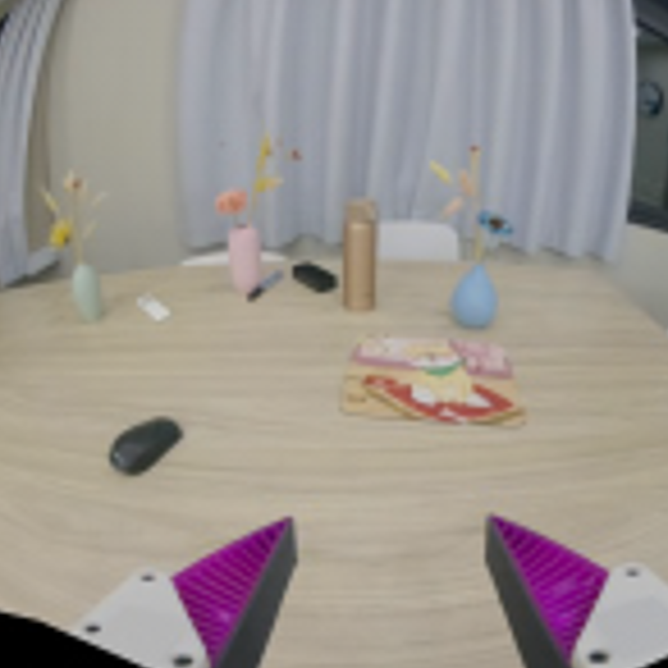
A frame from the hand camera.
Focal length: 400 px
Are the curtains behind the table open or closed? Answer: The curtains behind the table are drawn closed.
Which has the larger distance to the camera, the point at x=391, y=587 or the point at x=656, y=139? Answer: point at x=656, y=139
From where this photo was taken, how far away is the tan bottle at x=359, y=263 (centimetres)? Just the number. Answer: 73.7
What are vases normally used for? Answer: Holding flowers.
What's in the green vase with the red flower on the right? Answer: The vase on the right is blue, with a blue flower.
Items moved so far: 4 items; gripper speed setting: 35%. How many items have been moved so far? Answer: 4 items.
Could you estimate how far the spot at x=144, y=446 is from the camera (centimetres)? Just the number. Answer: 43.8
